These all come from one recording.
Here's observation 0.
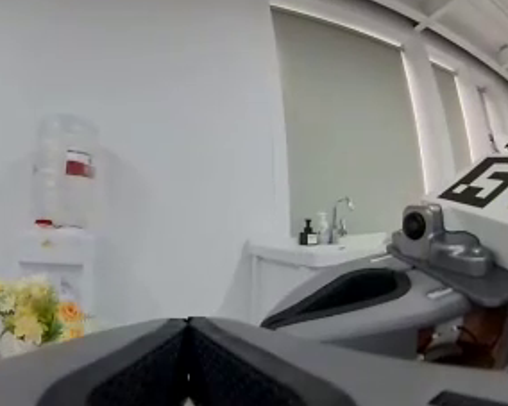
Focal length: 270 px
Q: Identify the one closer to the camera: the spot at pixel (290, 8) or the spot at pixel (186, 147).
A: the spot at pixel (186, 147)
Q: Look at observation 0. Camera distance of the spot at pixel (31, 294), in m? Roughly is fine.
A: 0.3 m
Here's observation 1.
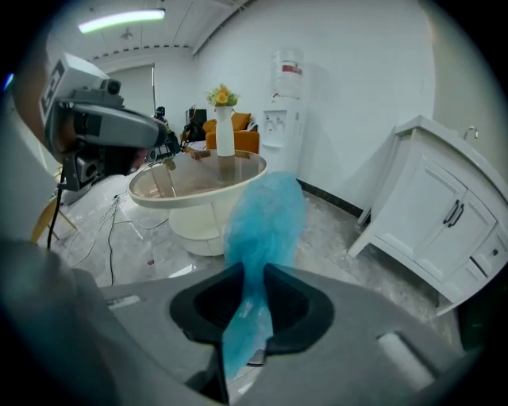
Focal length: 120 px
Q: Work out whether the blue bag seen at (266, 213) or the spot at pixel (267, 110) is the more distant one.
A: the spot at pixel (267, 110)
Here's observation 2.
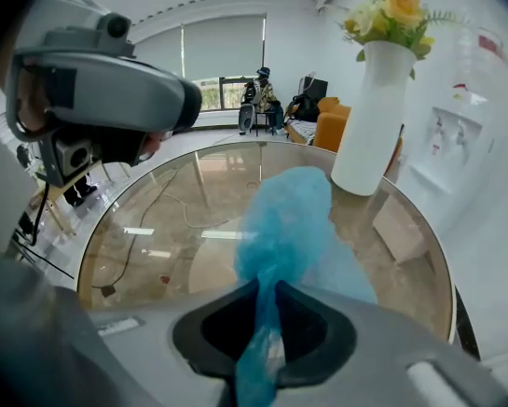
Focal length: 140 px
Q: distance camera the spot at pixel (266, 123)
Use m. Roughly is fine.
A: 2.7 m
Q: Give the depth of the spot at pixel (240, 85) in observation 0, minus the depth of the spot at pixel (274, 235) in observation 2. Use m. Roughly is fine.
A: 1.4 m
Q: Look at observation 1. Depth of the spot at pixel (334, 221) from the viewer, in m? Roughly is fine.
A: 0.9 m
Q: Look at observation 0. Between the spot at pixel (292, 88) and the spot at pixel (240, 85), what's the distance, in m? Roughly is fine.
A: 0.4 m
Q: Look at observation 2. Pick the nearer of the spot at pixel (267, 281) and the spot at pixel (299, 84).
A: the spot at pixel (267, 281)
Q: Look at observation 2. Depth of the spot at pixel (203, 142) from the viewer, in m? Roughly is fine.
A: 2.4 m
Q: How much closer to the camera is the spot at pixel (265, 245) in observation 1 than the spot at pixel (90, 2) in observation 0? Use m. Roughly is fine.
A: 1.1 m
